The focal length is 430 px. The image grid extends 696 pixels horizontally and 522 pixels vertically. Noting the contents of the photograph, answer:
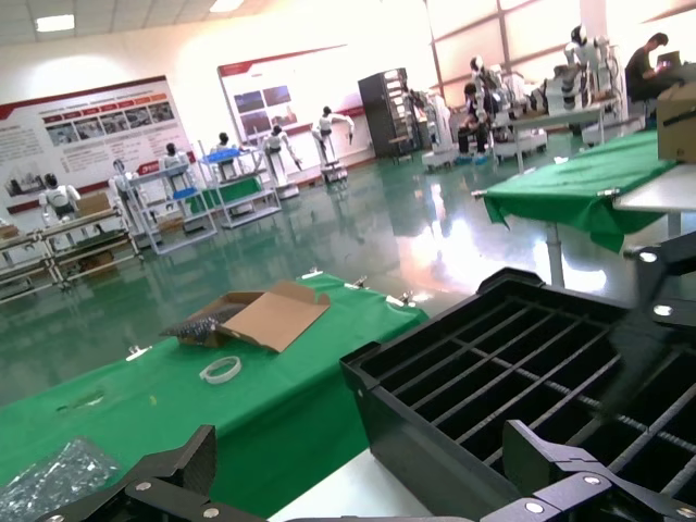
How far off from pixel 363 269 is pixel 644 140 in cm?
206.0

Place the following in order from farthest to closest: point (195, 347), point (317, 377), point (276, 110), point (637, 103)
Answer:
point (276, 110) > point (637, 103) > point (195, 347) > point (317, 377)

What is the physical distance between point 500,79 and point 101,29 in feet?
19.340

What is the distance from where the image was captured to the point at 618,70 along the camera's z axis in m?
4.788

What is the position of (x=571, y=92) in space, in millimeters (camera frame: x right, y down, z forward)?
(2138, -1568, 3994)

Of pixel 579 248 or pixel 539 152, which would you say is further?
pixel 539 152

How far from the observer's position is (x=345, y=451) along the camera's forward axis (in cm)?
93.0

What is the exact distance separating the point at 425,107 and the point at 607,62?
2408 mm

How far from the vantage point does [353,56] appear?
817.3 cm

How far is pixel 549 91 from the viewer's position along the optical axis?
413.6 centimetres

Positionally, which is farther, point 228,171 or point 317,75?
point 317,75

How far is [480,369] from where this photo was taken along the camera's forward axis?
53.4 centimetres

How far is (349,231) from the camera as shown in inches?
184.60

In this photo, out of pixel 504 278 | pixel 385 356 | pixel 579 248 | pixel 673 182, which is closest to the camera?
pixel 385 356

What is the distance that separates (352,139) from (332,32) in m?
2.000

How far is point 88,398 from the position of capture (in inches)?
40.89

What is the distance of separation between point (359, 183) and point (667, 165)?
5718 millimetres

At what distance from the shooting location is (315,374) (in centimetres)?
89.8

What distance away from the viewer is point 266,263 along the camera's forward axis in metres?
4.401

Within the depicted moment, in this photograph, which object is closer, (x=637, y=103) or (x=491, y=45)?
(x=637, y=103)

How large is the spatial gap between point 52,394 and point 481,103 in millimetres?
5827

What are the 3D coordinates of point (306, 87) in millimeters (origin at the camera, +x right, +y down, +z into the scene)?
(-722, -3174, 7883)

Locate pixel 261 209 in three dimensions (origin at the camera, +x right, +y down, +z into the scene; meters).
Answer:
(-1.367, -0.812, 6.997)
